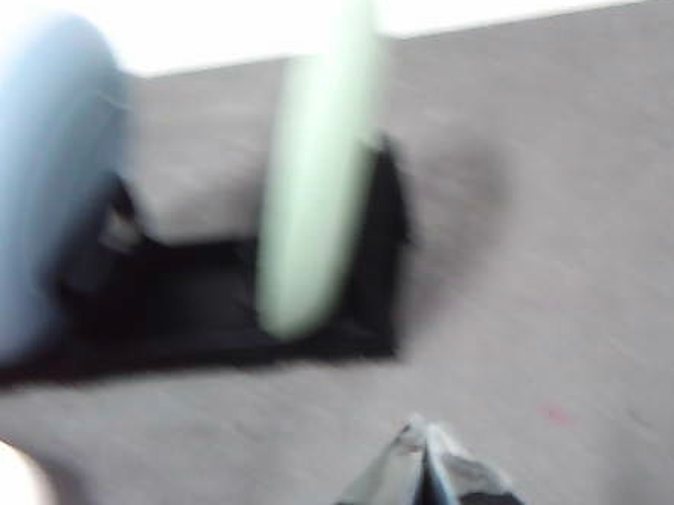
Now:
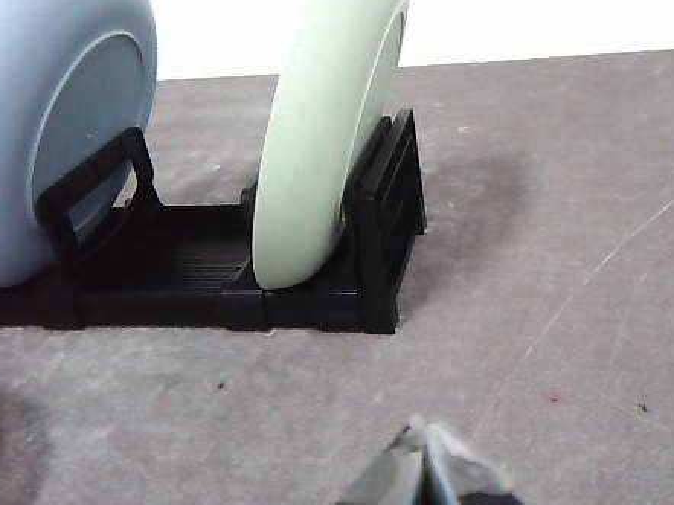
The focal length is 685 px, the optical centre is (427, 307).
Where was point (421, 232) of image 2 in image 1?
[408, 241]
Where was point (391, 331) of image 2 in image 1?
[390, 353]
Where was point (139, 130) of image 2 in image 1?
[121, 172]
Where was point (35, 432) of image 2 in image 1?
[77, 497]
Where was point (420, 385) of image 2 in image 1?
[428, 412]
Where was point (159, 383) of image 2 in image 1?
[182, 432]
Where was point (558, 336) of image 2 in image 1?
[552, 348]
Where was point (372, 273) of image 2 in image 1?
[371, 308]
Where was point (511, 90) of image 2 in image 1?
[478, 64]
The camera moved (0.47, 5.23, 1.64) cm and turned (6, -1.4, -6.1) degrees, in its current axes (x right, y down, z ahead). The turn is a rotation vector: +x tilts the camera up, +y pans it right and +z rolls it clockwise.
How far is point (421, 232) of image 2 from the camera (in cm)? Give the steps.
In image 1: (408, 241)
Lens distortion: small
Without the rotation = (408, 241) rotated by (-6, 1.4, 6.1) degrees = (428, 312)
Disparity in y = 312 - 232 = 80 px
Pixels from centre = 312 - 307 = 5 px
Depth = (focal length * move down - pixels from centre * move ahead) / disparity = (685 * 5.23 - 5 * 1.64) / 80 = (3582.55 - 8.2) / 80 = 3574.35 / 80 = 44.7 cm
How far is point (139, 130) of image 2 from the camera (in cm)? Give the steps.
In image 1: (121, 172)
Lens distortion: small
Without the rotation = (121, 172) rotated by (-6, 1.4, 6.1) degrees = (158, 216)
Disparity in y = 216 - 130 = 86 px
Pixels from centre = 216 - 307 = -91 px
Depth = (focal length * move down - pixels from centre * move ahead) / disparity = (685 * 5.23 - (-91) * 1.64) / 86 = (3582.55 - (-149.24)) / 86 = 3731.79 / 86 = 43.4 cm
